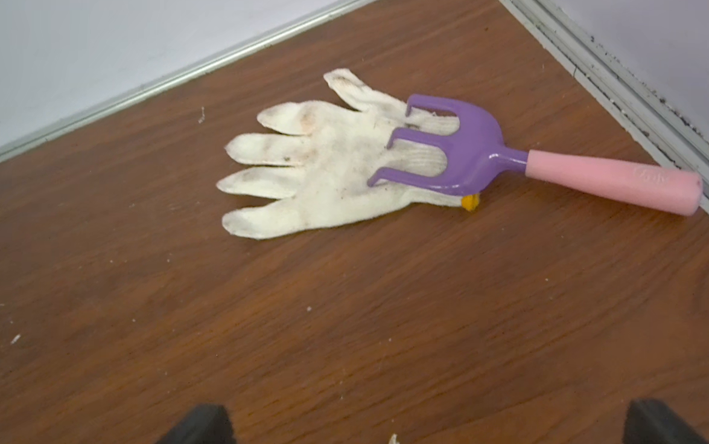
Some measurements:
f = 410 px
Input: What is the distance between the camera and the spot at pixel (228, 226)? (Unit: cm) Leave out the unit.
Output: 31.2
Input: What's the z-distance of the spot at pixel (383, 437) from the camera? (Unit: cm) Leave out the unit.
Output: 22.8
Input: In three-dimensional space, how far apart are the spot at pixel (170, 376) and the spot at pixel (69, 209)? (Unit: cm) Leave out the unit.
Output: 20.1
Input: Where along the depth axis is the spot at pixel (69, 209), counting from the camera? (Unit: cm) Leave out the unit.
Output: 39.4
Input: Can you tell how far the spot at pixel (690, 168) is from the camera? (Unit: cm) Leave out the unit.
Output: 27.5
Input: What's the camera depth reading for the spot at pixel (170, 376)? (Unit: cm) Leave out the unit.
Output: 28.3
